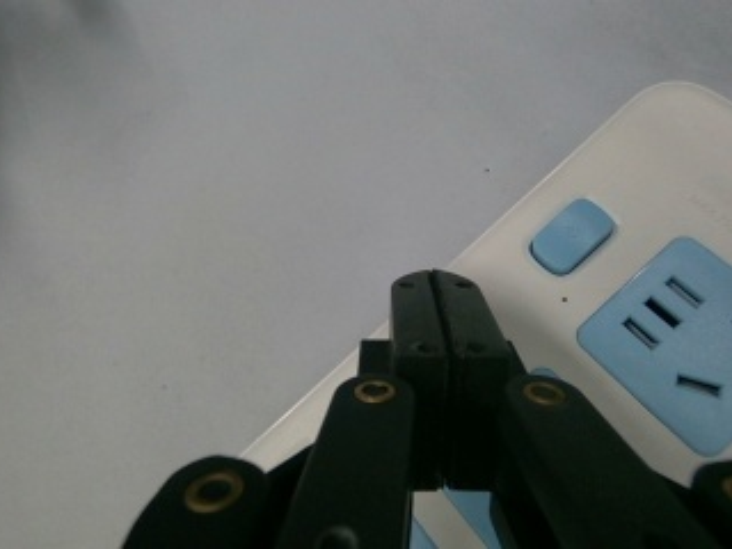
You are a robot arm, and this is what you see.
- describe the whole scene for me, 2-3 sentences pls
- A black gripper with its jaws closed reaches in from the bottom of the frame, over a white power strip with blue outlets and a blue switch. The strip lies at an angle on a plain, light grey surface. Nothing is plugged into the outlet that's in clear view on the right.
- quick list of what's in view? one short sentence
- A black gripper, a white power strip with blue outlets and a blue switch, and a light grey surface.
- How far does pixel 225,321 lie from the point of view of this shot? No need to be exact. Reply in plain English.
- Pixel 225,321 sits 165 millimeters from the camera.
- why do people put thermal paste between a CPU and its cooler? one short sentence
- It fills tiny air gaps so heat moves from the CPU to the cooler more easily.
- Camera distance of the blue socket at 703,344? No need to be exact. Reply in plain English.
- Seen from the camera, the blue socket at 703,344 lies at a depth of 97 millimeters.
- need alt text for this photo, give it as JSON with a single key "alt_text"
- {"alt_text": "Closed black gripper jaws above a white power strip with blue outlets, on a pale grey surface"}
